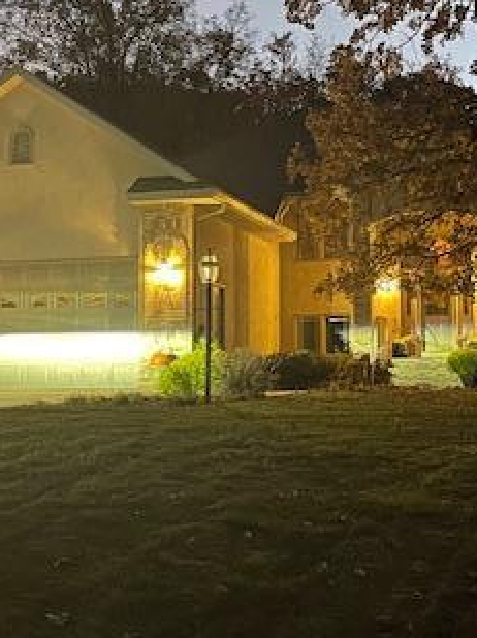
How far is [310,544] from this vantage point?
774 centimetres

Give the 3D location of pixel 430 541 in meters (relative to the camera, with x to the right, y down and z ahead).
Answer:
(1.27, 1.47, 7.78)

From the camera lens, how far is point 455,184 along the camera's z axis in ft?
51.1

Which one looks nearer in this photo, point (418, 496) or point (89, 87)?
point (418, 496)

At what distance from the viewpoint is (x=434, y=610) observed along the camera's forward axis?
647 centimetres

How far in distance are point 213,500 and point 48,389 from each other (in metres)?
13.8

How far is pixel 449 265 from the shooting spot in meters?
16.7

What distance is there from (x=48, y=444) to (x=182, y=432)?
59.0 inches

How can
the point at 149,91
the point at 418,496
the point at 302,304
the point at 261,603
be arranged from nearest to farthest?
the point at 261,603, the point at 418,496, the point at 302,304, the point at 149,91

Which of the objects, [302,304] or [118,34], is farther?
[118,34]

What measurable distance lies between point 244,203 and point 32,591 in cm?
1714

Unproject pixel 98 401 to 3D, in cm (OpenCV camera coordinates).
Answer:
(-205, 120, 1711)

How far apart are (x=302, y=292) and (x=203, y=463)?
15.8 m

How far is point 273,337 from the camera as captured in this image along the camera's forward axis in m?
25.4

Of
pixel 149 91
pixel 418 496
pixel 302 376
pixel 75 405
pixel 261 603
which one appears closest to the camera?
pixel 261 603

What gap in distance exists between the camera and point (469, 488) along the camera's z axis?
922 cm

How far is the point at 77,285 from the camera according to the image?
2243 cm

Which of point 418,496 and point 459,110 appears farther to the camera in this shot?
point 459,110

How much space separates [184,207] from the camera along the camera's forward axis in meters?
21.2

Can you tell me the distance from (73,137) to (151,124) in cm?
1933

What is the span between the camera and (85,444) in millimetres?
11513

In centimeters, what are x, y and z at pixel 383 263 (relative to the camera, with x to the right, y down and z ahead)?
(206, -79, 1645)

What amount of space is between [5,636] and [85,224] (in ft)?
55.2
